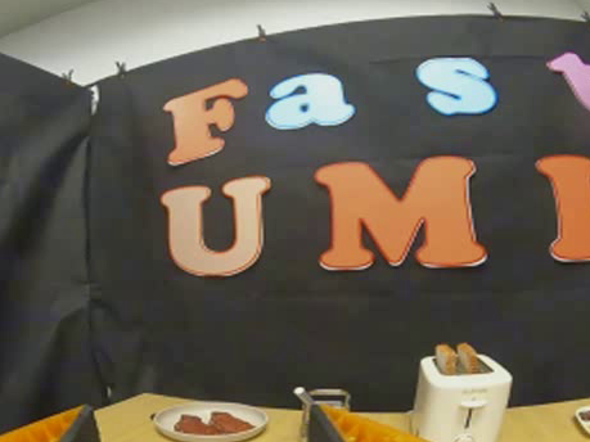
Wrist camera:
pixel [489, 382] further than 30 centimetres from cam yep
